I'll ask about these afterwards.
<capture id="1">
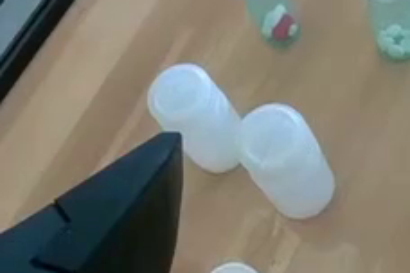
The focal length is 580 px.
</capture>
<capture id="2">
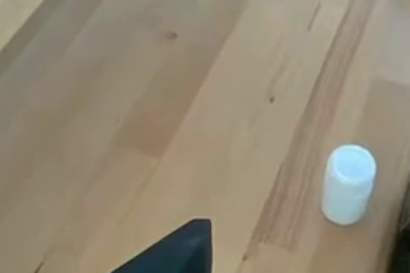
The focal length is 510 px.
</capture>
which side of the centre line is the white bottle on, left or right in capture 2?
Right
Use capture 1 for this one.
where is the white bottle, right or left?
Right
